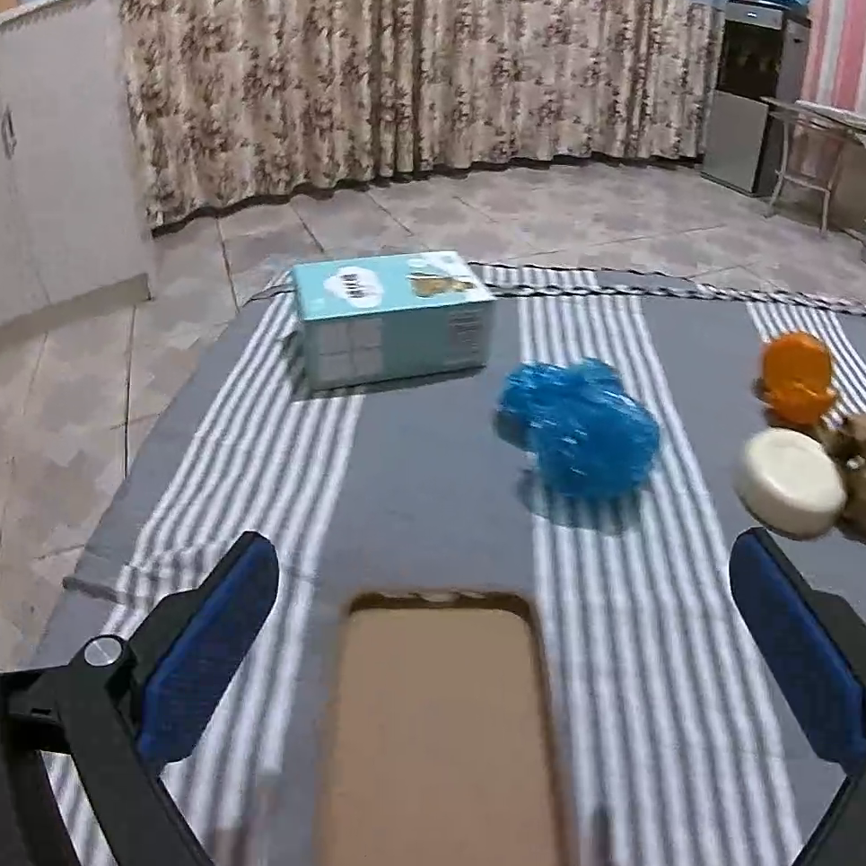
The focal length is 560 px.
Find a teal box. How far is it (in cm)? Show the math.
Location: (394, 319)
Edge pixels: (296, 330), (493, 314)
Span in pixels = √((493 − 296)² + (330 − 314)²) = 198 px
Actual span ≈ 10.9 cm
Distance from the camera = focal length × actual span / span in pixels = 560 × 10.9 / 198 = 30.8 cm
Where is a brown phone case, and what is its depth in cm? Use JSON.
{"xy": [443, 781], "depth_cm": 14.0}
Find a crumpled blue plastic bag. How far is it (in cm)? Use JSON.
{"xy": [580, 431], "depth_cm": 23.1}
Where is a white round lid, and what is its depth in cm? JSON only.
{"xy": [791, 482], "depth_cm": 23.6}
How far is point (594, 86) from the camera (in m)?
2.390
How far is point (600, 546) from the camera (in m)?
0.224
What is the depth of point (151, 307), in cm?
133.0
